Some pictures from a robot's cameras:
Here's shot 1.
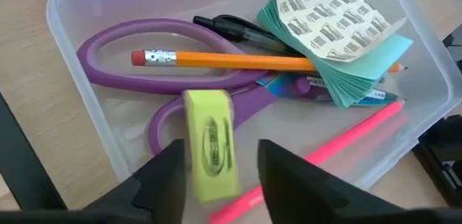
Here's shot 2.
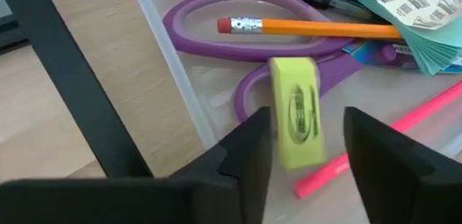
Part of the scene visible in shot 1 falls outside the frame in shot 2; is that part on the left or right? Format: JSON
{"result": "right"}
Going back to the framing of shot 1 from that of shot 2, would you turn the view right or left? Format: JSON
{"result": "right"}
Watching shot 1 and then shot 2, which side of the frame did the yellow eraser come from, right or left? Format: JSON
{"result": "left"}
